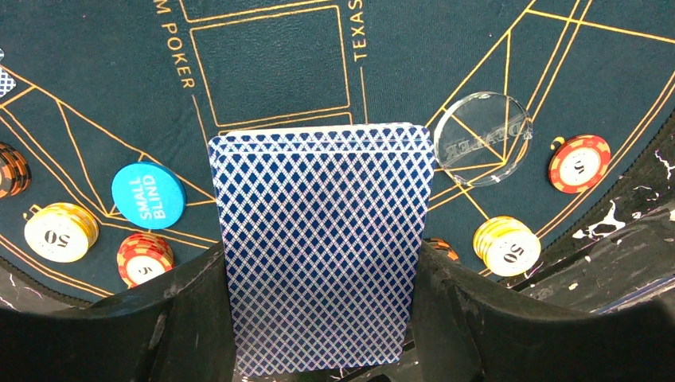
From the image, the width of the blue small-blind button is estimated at 51 mm.
